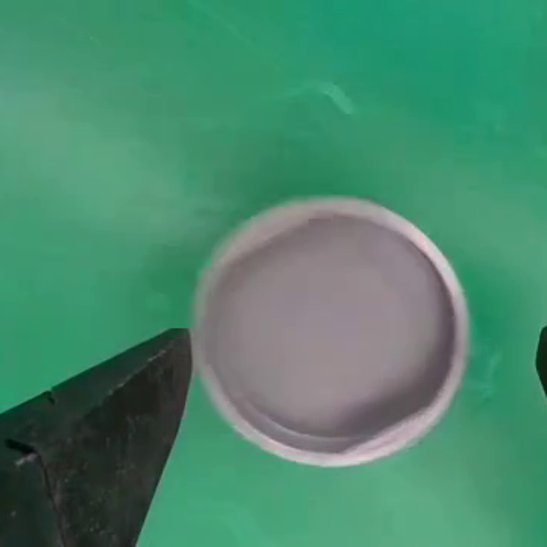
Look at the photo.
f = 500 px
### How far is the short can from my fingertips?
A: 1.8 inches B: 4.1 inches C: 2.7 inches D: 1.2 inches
D

